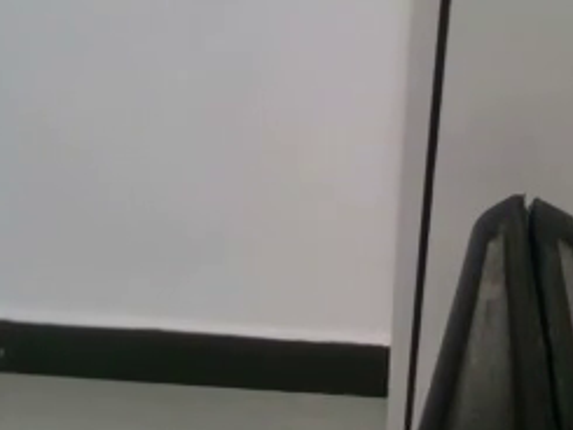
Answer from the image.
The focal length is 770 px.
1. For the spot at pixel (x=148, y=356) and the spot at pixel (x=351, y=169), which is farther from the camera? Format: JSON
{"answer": "spot at pixel (x=148, y=356)"}
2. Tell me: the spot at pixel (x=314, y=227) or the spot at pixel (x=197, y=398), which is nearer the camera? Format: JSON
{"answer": "spot at pixel (x=314, y=227)"}
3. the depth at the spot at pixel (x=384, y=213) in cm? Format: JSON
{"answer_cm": 53.2}
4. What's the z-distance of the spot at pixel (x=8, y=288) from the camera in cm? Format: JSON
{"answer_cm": 63.2}
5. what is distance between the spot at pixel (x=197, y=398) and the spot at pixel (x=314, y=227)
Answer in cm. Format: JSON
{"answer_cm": 19.4}
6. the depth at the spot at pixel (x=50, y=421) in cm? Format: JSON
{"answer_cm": 64.3}
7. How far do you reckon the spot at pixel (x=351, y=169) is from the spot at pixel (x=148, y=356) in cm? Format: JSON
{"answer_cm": 24.3}
